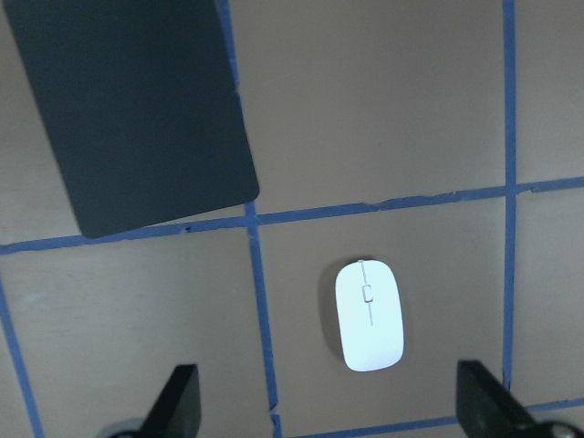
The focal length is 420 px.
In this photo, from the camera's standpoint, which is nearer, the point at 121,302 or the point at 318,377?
the point at 121,302

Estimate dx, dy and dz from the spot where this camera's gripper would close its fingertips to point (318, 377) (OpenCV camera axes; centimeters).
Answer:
(1.0, 10.1, 26.2)

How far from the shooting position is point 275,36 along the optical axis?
1.135ft

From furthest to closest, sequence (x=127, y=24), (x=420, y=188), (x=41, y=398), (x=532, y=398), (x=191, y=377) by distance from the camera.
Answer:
(x=532, y=398) > (x=41, y=398) > (x=420, y=188) > (x=127, y=24) > (x=191, y=377)

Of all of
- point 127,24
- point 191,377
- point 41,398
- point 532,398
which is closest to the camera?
point 191,377

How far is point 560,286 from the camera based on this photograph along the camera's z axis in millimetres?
412

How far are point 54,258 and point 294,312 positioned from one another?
22.4 centimetres

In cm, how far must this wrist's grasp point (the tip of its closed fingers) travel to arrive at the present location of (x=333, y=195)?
23.4

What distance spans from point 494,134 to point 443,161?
0.05 metres

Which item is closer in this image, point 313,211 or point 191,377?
point 191,377

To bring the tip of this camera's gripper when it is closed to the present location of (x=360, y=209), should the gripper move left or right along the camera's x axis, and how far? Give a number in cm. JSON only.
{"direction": "right", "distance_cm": 4.7}

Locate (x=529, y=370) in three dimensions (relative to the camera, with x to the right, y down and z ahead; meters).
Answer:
(0.239, 0.160, 0.432)

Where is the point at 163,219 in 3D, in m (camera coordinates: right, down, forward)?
(-0.119, 0.003, 0.375)

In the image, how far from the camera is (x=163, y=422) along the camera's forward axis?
0.11m

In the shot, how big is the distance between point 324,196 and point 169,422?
28.4 centimetres

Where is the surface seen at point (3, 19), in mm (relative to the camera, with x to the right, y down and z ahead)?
(-234, -156, 332)

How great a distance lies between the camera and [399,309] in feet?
1.27

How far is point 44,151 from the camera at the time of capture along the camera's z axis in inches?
14.06

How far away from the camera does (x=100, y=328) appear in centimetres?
39.7

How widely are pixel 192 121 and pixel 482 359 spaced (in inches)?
14.30

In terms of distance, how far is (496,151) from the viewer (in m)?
0.38

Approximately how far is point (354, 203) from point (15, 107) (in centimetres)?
29.8

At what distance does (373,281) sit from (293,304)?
0.261 ft

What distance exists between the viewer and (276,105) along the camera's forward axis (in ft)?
1.18

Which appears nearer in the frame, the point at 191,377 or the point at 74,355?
the point at 191,377

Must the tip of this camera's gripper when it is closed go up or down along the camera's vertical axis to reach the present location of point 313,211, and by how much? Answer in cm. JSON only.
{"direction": "up", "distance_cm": 6.4}

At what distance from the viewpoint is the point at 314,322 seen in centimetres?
40.8
